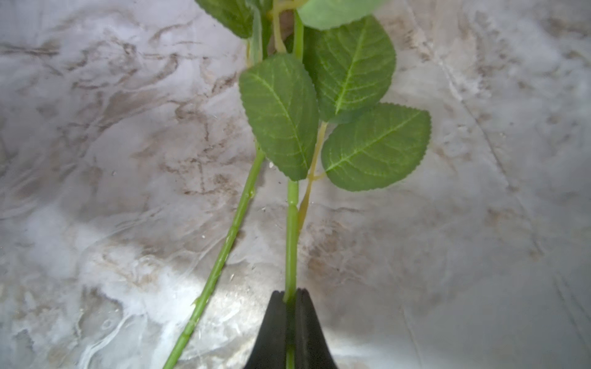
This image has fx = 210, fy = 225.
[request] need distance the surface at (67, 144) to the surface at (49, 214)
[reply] 4.8 centimeters
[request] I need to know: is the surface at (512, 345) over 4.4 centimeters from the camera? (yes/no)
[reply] yes
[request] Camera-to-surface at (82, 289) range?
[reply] 13.9 centimeters
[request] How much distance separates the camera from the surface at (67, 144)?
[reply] 14.8 centimeters
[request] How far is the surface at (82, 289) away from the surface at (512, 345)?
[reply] 25.1 centimeters
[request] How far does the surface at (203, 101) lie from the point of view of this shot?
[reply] 13.3 centimeters
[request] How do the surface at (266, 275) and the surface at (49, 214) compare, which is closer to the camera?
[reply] the surface at (266, 275)
